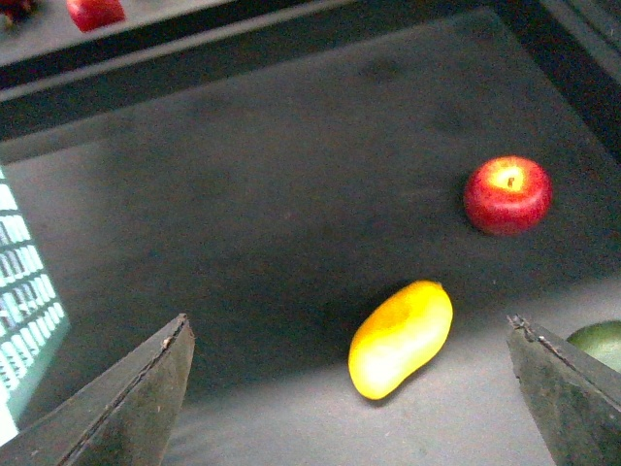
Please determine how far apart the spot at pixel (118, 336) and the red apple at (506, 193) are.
45 cm
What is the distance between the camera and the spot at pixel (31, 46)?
79 cm
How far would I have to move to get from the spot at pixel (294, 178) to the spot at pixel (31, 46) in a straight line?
70 cm
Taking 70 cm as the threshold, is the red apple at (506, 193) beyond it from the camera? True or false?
False
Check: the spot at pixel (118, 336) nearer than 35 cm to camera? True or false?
False
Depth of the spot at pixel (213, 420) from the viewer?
38 cm
